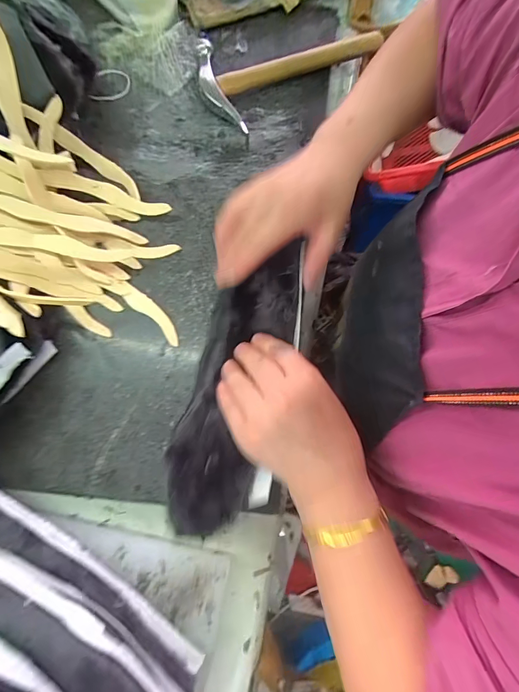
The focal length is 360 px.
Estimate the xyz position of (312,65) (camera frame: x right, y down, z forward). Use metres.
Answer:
(0.069, -0.362, 0.469)

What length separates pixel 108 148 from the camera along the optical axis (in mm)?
437

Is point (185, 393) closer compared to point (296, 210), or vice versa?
point (296, 210)

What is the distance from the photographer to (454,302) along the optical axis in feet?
0.793

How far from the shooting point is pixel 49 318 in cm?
38.4

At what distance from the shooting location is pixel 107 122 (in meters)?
0.450

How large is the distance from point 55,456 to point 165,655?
0.207 m

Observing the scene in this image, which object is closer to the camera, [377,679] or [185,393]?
[377,679]

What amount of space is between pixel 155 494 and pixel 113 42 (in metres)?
0.561

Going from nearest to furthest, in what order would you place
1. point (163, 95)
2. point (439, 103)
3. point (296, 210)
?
point (296, 210) → point (439, 103) → point (163, 95)

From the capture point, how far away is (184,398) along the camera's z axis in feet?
1.261

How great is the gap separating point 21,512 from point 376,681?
30.5cm

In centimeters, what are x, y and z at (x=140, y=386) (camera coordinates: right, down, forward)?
(-12.6, 4.3, 38.5)

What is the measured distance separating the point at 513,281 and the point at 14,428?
453 millimetres

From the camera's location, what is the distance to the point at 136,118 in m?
0.452

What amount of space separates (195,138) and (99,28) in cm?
21.3

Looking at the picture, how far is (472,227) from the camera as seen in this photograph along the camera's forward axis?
24.7cm

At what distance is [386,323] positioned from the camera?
299 mm

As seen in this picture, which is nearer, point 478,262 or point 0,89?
point 478,262

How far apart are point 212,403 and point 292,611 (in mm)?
727

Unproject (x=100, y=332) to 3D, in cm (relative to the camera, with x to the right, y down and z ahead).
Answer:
(-17.1, -1.5, 39.2)

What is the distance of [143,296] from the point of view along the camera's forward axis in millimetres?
402

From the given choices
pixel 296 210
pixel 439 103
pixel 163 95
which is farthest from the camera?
pixel 163 95
